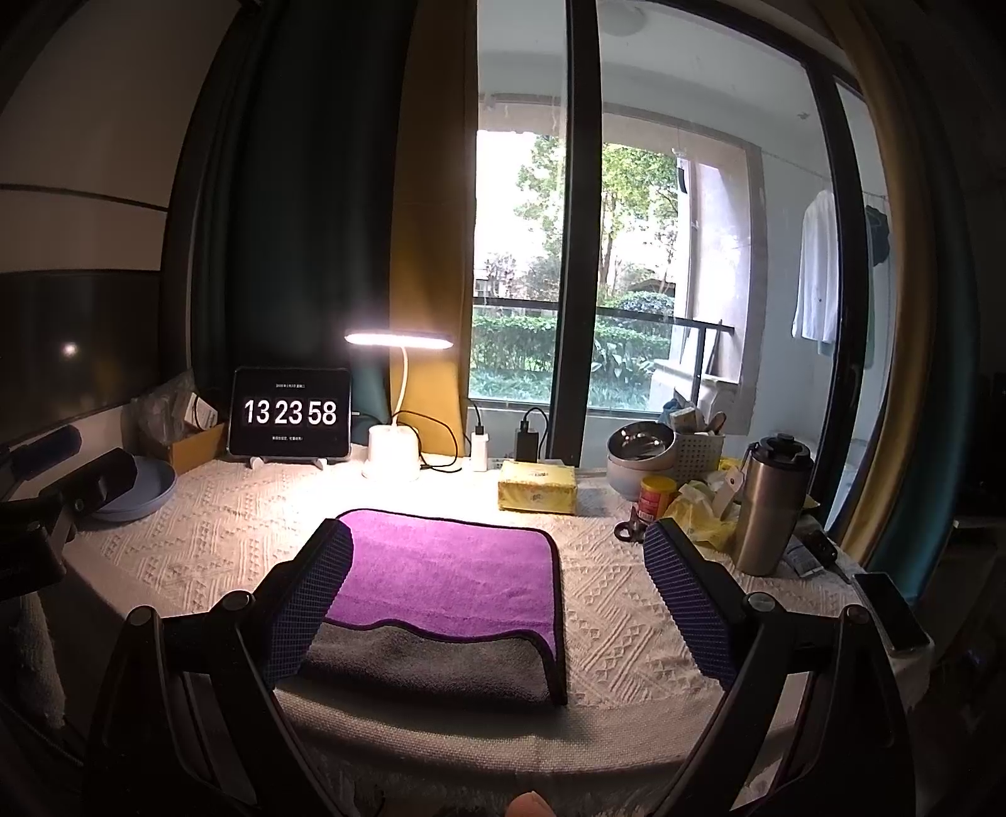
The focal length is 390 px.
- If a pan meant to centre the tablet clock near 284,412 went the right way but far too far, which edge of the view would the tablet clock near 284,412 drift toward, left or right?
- right
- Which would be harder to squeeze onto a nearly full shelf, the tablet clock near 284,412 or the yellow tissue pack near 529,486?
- the tablet clock
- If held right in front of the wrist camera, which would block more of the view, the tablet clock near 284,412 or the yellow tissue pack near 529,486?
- the tablet clock
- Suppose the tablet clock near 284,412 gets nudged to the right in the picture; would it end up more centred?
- yes
